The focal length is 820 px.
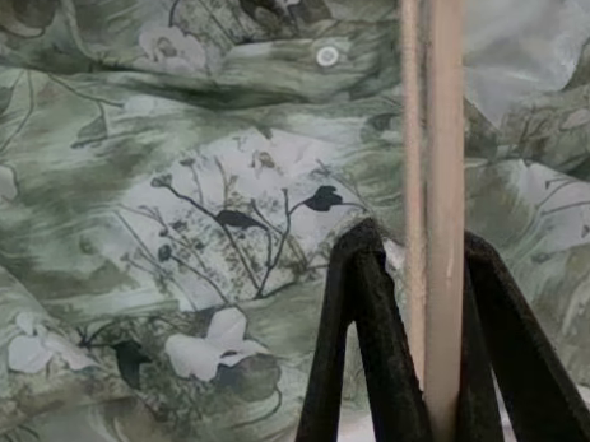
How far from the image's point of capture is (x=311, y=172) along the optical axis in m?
0.416

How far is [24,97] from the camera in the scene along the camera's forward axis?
0.456 metres

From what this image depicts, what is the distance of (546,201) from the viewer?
34.9 centimetres

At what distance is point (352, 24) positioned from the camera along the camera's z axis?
46.2cm

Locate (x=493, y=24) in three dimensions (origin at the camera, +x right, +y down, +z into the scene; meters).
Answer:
(0.111, -0.108, 0.456)

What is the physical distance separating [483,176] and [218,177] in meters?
0.133

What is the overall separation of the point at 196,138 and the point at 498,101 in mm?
157

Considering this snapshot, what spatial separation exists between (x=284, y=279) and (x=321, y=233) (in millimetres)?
29

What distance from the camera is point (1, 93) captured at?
0.460 meters

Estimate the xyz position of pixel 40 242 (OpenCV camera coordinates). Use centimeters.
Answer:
(-13.0, 1.2, 43.0)

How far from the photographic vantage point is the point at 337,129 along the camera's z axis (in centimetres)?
43.0

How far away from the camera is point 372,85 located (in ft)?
1.454

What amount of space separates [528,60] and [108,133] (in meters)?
0.225

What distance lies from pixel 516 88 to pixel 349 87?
0.288ft

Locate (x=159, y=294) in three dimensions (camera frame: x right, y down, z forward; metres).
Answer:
(-0.064, 0.037, 0.400)

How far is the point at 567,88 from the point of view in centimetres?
35.1

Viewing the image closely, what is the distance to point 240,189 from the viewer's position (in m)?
0.414

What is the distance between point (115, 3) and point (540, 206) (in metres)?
0.287
